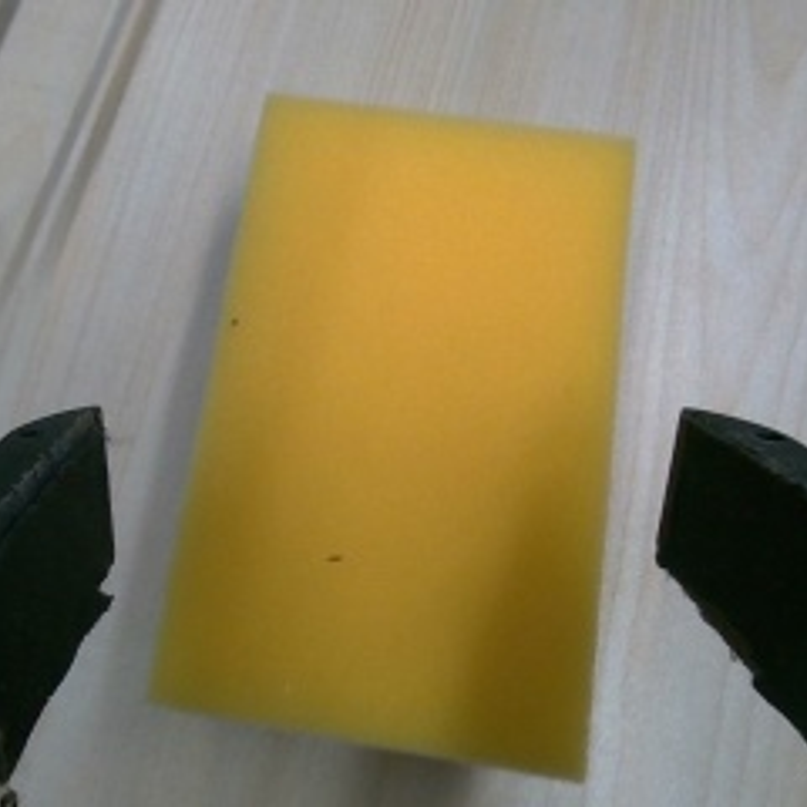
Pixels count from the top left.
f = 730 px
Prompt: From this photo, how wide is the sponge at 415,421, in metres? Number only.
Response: 0.066

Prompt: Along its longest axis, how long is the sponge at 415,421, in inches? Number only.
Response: 4.2

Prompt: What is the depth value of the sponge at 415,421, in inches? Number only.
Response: 4.7

